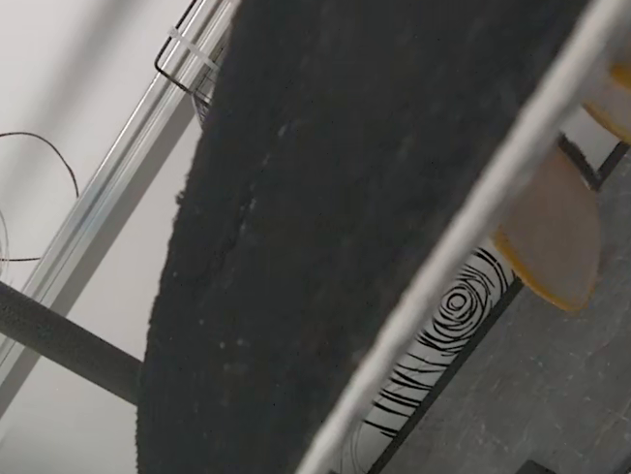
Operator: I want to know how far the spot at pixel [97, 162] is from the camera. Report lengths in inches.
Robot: about 23.3 inches
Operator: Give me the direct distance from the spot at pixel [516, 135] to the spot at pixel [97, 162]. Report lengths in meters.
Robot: about 0.579 meters
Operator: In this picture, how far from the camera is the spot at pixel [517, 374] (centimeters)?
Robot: about 63.1 centimeters
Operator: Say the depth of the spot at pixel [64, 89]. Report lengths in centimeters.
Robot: about 56.0 centimeters
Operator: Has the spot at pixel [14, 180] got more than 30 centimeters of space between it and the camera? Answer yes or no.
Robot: yes
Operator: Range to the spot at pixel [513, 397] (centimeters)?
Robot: about 62.1 centimeters
